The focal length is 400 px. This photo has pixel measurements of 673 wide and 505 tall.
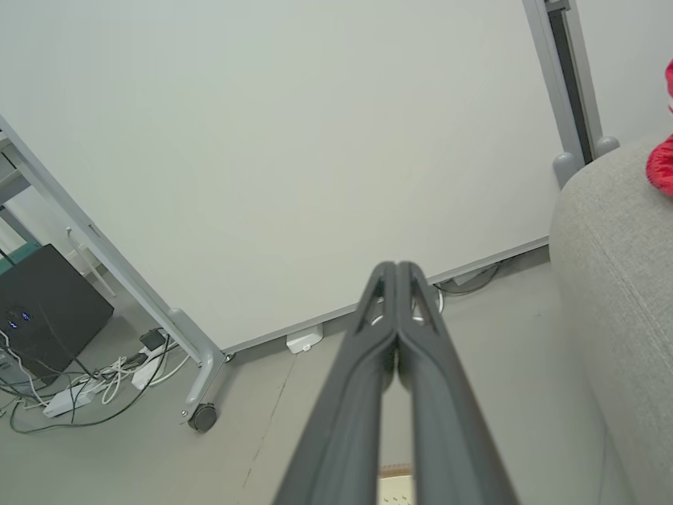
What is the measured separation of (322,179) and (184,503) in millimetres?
702

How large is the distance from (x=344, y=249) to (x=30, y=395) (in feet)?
5.528

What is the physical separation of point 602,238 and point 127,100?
809 mm

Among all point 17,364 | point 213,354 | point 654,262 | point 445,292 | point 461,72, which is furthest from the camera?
point 17,364

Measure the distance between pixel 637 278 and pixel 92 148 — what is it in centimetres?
93.5

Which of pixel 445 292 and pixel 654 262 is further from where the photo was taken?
pixel 445 292

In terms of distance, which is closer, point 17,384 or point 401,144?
point 401,144

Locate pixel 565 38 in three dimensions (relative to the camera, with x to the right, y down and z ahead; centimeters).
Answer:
(36.7, -34.7, 57.9)

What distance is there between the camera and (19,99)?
31.94 inches

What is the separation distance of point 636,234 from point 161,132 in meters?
0.792

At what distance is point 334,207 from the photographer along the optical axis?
810 mm

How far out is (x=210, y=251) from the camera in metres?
0.927

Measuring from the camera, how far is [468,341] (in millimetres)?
752

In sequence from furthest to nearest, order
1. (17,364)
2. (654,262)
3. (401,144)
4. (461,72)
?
(17,364) > (401,144) > (461,72) > (654,262)

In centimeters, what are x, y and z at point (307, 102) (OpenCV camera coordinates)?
(-5.1, -26.5, 71.1)

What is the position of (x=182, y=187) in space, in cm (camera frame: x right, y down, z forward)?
(-30.9, -13.1, 85.0)

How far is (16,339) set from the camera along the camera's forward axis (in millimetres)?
1752

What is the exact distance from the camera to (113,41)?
720mm

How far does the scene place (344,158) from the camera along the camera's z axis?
752mm

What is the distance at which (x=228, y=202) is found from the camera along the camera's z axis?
2.786 feet

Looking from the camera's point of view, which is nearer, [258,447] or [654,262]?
[654,262]

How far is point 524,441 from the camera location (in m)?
0.539

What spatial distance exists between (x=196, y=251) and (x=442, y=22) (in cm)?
68.4
